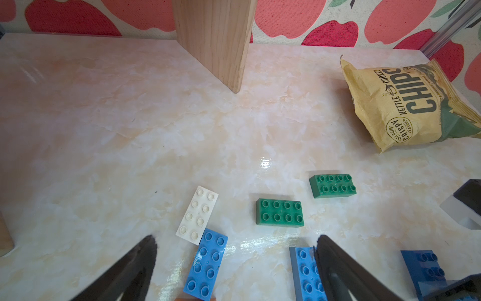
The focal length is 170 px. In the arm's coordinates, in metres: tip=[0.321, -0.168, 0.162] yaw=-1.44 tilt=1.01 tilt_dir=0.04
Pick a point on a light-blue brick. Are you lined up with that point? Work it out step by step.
Light-blue brick: at (207, 264)
Spot straight below the gripper: (222, 248)
Offset right in the picture: about -0.018 m
Offset up in the picture: about -0.015 m
Picture right, in the arm's axes = (cos(yaw), sin(yaw)) = (cos(-1.44), sin(-1.44)) = (0.130, -0.991)
Picture up, in the arm's axes = (-sin(yaw), cos(yaw)) = (0.991, 0.130)
Move = offset right * picture right + offset up * picture up = -0.018 * (0.130, -0.991) + (-0.015) * (0.991, 0.130) = (-0.017, 0.016) m
Target = tip + move = (0.321, -0.168) + (-0.017, 0.016) = (0.304, -0.152) m
Distance to move = sqrt((-0.017)^2 + 0.016^2) = 0.023 m
Lined up (within 0.02 m)? 0.023 >= 0.02, so no
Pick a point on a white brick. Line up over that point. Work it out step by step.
White brick: at (198, 215)
Spot straight below the gripper: (222, 248)
Offset right in the picture: about -0.034 m
Offset up in the picture: about 0.036 m
Picture right, in the arm's axes = (cos(yaw), sin(yaw)) = (cos(-1.44), sin(-1.44)) = (0.130, -0.991)
Picture up, in the arm's axes = (-sin(yaw), cos(yaw)) = (0.991, 0.130)
Move = offset right * picture right + offset up * picture up = -0.034 * (0.130, -0.991) + 0.036 * (0.991, 0.130) = (0.031, 0.038) m
Target = tip + move = (0.321, -0.168) + (0.031, 0.038) = (0.352, -0.130) m
Distance to move = sqrt(0.031^2 + 0.038^2) = 0.049 m
Lined up before moving (within 0.02 m)? 0.049 >= 0.02, so no
